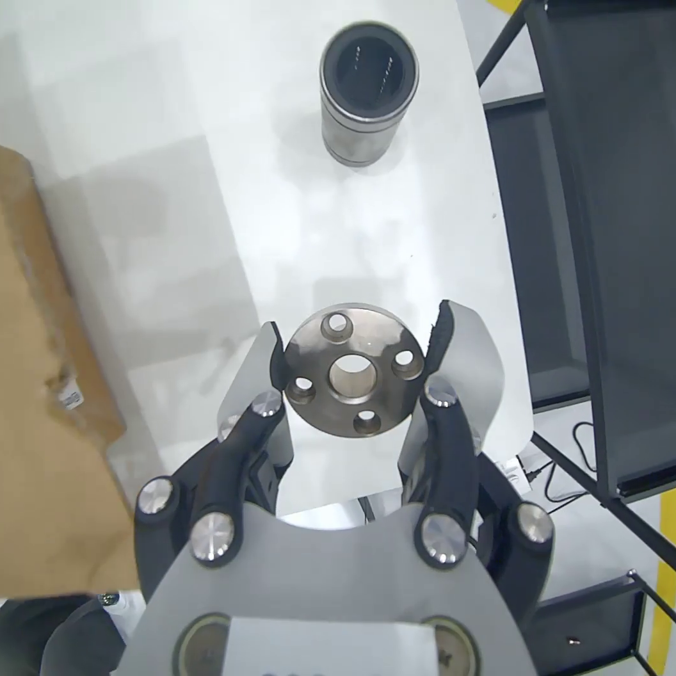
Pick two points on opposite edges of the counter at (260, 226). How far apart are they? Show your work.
Actual size ≈ 34.6 cm
Edges: (59, 248), (500, 202)
Apparent size = √((500 − 59)² + (248 − 202)²) = 443 px
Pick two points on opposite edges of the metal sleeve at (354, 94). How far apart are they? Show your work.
Actual size ≈ 5.0 cm
Edges: (320, 94), (415, 94)
Apparent size = 415 − 320 = 95 px
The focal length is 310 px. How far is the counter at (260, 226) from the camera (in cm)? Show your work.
Distance from the camera = focal length × actual size ÷ apparent size = 310 × 34.6 ÷ 443 = 24.2 cm
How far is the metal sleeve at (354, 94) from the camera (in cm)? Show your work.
Distance from the camera = focal length × actual size ÷ apparent size = 310 × 5.0 ÷ 95 = 16.3 cm
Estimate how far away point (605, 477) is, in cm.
47.4
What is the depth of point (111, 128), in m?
0.21
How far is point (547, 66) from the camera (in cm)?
40.1
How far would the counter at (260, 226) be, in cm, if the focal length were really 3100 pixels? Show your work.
Distance from the camera = focal length × actual size ÷ apparent size = 3100 × 34.6 ÷ 443 = 242.1 cm
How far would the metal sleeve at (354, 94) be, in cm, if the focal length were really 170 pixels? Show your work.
Distance from the camera = focal length × actual size ÷ apparent size = 170 × 5.0 ÷ 95 = 8.9 cm
